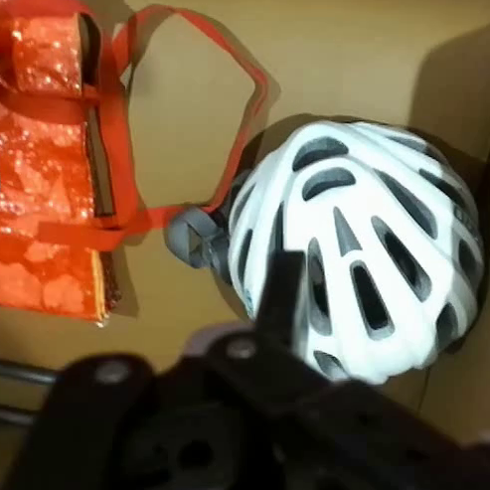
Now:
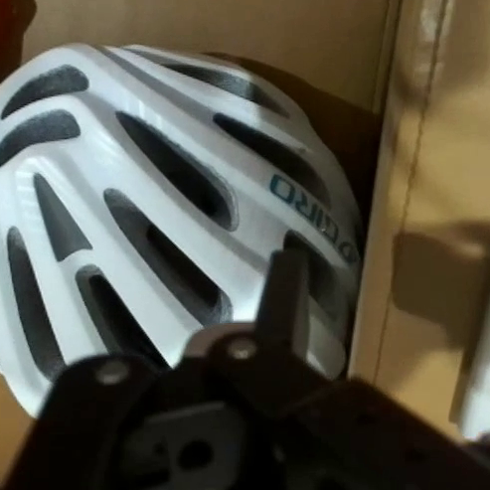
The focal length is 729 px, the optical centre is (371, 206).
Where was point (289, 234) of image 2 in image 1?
[459, 241]
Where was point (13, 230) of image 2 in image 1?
[313, 239]
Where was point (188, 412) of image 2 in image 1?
on the gripper
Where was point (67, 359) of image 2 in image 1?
[332, 317]
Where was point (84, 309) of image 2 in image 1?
[350, 286]
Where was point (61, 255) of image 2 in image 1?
[343, 254]
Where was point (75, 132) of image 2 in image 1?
[352, 181]
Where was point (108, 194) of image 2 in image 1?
[373, 219]
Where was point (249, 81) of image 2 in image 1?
[425, 144]
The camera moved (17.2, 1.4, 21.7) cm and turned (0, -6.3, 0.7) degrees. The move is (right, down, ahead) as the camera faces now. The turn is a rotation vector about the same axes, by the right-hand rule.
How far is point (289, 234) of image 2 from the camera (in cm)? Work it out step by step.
In image 1: (459, 241)
Lens distortion: small
Corrected for the turn = (459, 241) rotated by (0, 6.3, -0.7) degrees = (542, 240)
Disparity in x = 542 − 289 = 253 px
Pixels from centre = 542 − 371 = 171 px
Depth = (focal length × move right − pixels from centre × move ahead) / disparity = (729 × 17.2 − 171 × 21.7) / 253 = (12538.8 − 3710.7) / 253 = 8828.1 / 253 = 34.9 cm
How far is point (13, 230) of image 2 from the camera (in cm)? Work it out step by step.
In image 1: (313, 239)
Lens distortion: small
Corrected for the turn = (313, 239) rotated by (0, 6.3, -0.7) degrees = (394, 239)
Disparity in x = 394 − 13 = 381 px
Pixels from centre = 394 − 371 = 23 px
Depth = (focal length × move right − pixels from centre × move ahead) / disparity = (729 × 17.2 − 23 × 21.7) / 381 = (12538.8 − 499.1) / 381 = 12039.7 / 381 = 31.6 cm
